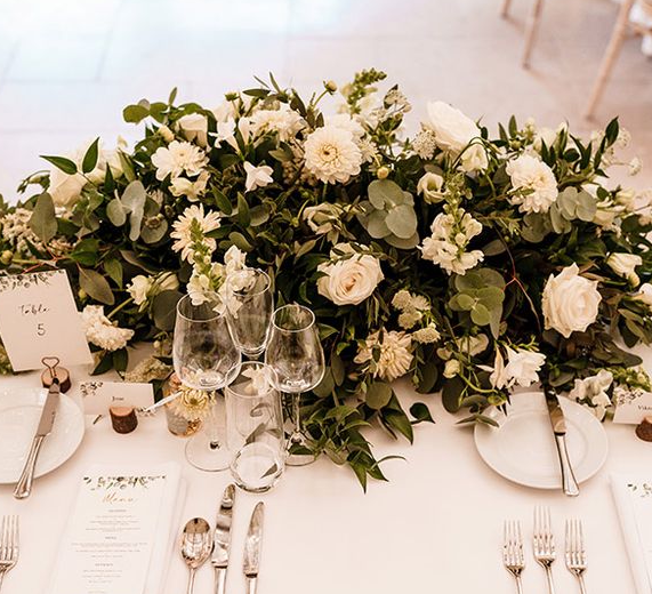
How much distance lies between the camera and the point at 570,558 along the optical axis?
129 cm

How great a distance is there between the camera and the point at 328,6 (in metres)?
4.49

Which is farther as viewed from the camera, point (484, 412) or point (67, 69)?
point (67, 69)

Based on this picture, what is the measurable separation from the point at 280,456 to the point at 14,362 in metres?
0.49

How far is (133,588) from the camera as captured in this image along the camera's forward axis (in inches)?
49.1

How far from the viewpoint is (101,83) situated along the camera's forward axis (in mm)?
3916

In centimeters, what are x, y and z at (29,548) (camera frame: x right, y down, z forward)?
(-42, 35, 133)

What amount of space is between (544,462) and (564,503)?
76 mm

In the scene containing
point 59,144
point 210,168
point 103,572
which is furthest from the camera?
point 59,144

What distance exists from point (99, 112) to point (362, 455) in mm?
2686

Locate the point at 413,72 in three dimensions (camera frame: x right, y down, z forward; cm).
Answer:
(37, -94, 399)

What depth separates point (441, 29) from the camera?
4.32 m

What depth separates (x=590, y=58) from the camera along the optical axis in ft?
13.5

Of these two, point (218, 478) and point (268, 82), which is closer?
point (218, 478)

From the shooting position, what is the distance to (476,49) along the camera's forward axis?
417cm

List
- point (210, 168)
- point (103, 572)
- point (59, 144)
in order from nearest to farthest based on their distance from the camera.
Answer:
point (103, 572), point (210, 168), point (59, 144)

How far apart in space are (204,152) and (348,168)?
10.9 inches

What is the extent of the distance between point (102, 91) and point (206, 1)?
0.93 m

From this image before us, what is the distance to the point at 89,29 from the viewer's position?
4296mm

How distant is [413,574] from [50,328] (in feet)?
2.28

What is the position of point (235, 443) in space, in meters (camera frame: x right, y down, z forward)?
(-0.13, 0.22, 1.41)

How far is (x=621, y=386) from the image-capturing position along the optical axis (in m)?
1.47
